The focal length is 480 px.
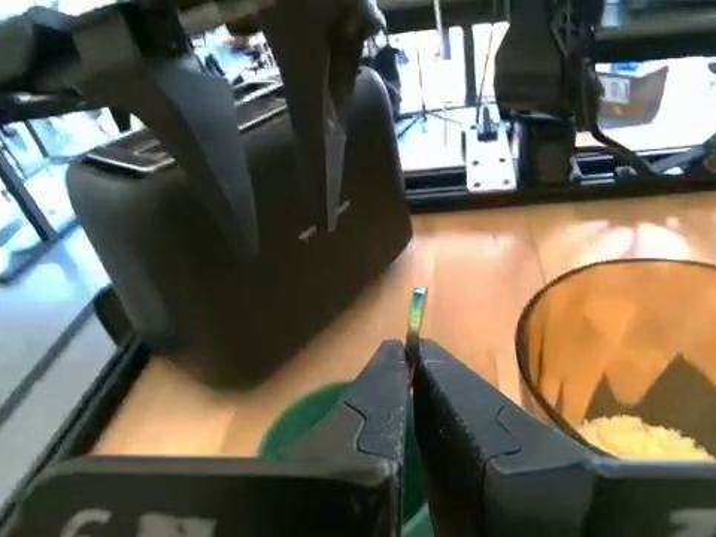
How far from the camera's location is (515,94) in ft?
1.478

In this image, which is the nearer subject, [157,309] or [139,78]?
[139,78]

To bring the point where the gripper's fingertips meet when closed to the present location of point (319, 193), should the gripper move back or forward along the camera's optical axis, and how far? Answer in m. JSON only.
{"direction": "forward", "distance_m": 0.062}

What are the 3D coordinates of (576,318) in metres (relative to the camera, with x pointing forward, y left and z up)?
(0.175, -0.080, -0.018)

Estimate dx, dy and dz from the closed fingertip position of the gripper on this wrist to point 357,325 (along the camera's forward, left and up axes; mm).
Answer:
(297, 11, -28)

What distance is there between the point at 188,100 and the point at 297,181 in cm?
15.9

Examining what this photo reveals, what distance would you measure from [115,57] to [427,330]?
0.963ft

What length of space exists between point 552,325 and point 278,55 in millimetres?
129

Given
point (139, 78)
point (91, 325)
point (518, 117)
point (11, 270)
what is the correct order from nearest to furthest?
point (139, 78) < point (518, 117) < point (91, 325) < point (11, 270)

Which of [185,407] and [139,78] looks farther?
[185,407]

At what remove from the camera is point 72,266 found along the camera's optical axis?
7.940 ft

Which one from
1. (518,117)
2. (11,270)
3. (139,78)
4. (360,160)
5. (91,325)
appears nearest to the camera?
(139,78)

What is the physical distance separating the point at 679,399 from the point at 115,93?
23.2 centimetres

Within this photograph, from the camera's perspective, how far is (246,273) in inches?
12.65

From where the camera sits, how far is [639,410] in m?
0.195

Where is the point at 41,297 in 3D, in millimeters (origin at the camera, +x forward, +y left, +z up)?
(2221, 1465, -135)

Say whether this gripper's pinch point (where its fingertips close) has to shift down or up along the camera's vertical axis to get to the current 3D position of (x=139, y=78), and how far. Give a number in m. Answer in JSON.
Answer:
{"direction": "up", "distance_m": 0.082}

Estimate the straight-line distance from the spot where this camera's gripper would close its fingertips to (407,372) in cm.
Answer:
2.0

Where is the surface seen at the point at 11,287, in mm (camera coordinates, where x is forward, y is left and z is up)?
(2355, 1701, -92)

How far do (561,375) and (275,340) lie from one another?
22.4 centimetres

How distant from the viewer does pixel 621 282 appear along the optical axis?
0.172 m

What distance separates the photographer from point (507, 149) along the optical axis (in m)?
0.572

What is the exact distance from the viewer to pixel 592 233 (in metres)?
0.451

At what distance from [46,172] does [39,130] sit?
301 mm

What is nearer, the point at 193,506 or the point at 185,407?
the point at 193,506

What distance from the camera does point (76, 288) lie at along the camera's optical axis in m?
2.242

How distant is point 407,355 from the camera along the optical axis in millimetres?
97
